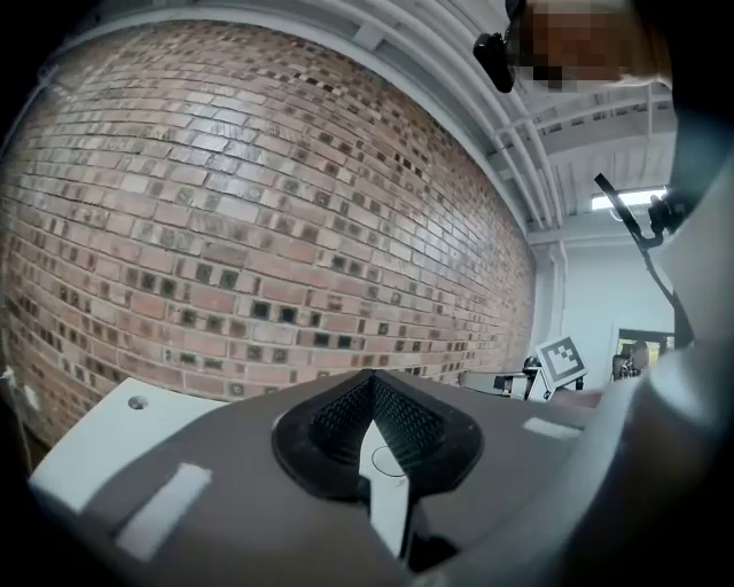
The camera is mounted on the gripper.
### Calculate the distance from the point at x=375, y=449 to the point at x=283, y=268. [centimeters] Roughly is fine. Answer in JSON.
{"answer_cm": 55}

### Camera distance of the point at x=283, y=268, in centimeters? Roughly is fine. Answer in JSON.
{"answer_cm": 45}

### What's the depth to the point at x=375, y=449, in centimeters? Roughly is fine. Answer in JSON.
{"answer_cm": 36}

